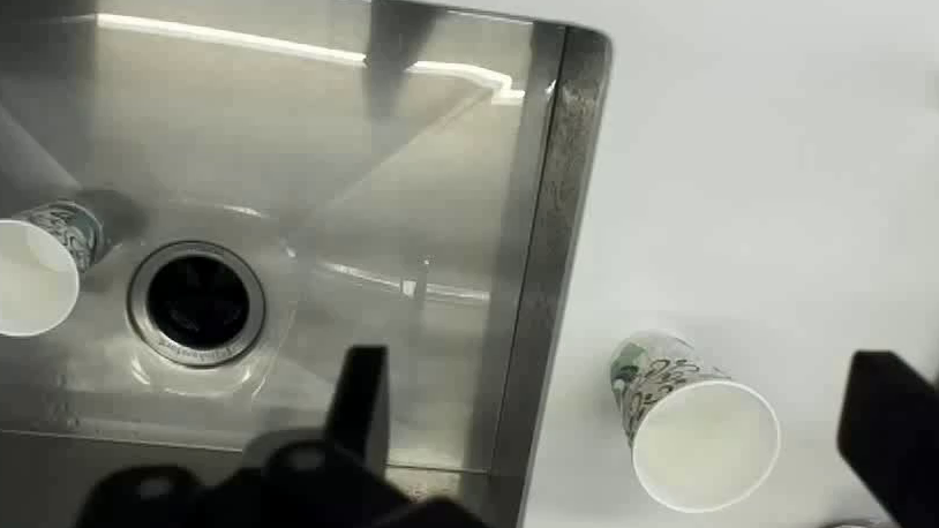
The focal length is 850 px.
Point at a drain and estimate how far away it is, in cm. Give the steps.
Location: (196, 301)
Opposite edges: (133, 280), (260, 328)
Size in pixels = √((260 − 133)² + (328 − 280)²) = 136 px
True size ≈ 11.4 cm
Depth = focal length × true size / size in pixels = 850 × 11.4 / 136 = 71.2 cm
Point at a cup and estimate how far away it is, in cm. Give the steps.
Location: (699, 420)
Opposite edges: (610, 378), (759, 483)
Size in pixels = √((759 − 610)² + (483 − 378)²) = 182 px
True size ≈ 11.5 cm
Depth = focal length × true size / size in pixels = 850 × 11.5 / 182 = 53.7 cm
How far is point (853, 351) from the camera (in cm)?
61.3
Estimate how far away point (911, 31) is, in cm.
53.7
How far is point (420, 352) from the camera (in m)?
0.764
